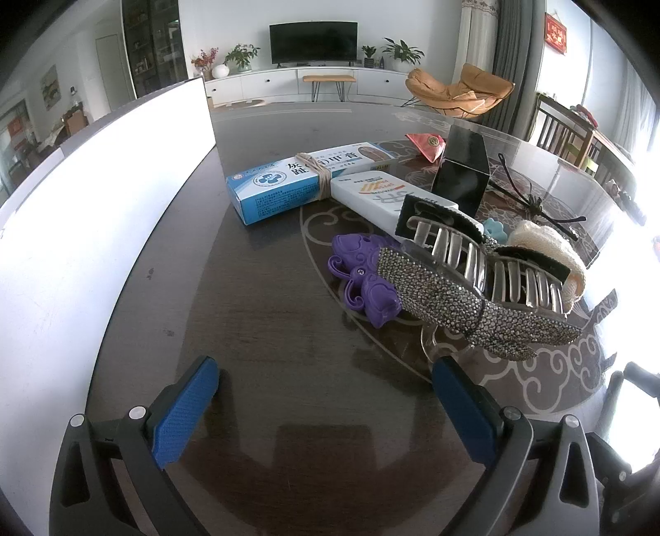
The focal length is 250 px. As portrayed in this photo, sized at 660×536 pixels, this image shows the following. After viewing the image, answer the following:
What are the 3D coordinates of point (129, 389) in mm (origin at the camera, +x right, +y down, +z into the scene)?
(-116, 61, 109)

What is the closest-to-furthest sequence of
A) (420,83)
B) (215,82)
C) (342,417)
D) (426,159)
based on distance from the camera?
(342,417), (426,159), (420,83), (215,82)

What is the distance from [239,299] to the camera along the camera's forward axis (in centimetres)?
14.7

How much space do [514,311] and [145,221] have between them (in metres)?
0.247

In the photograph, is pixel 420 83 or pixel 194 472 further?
pixel 420 83

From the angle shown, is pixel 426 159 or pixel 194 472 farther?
pixel 426 159

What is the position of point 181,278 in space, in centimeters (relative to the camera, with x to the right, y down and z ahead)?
(-9.9, -0.5, 15.6)

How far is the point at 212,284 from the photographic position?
0.153 meters

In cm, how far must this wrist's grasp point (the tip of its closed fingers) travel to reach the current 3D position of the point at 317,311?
2.4

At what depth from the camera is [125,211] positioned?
14.0cm

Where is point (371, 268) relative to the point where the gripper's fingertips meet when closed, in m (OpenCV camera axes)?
(0.025, -0.044, 0.005)

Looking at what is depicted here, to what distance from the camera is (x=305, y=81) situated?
185.6 centimetres

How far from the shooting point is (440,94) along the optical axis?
1443 millimetres

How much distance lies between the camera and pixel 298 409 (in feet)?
0.363

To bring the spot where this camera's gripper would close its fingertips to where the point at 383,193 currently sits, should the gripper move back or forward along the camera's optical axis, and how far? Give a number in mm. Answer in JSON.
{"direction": "forward", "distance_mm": 28}

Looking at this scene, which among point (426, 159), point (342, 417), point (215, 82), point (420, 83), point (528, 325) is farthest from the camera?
point (215, 82)

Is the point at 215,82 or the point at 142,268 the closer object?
the point at 142,268

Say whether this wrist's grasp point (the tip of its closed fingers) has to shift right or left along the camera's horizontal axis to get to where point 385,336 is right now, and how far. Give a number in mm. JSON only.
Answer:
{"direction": "right", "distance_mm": 32}

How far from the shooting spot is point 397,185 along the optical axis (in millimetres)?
169

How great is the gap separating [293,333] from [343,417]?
0.051m

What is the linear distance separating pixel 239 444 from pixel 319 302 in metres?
0.089

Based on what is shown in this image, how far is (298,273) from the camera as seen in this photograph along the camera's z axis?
15.8 cm

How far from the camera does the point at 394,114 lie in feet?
1.237

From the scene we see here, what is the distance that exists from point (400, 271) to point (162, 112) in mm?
229

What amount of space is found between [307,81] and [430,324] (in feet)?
8.628

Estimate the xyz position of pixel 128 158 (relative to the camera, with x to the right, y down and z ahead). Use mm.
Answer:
(-145, -93, 128)

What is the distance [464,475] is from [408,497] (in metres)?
0.031
